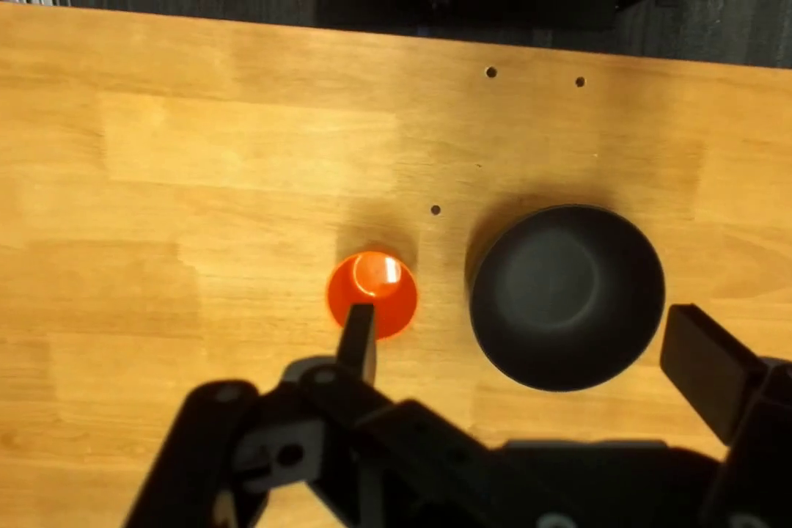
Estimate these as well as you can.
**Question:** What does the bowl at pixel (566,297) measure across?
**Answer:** 17.1 centimeters

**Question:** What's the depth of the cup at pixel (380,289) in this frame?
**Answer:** 52.9 centimeters

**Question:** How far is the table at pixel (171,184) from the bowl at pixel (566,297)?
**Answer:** 39.0 centimeters

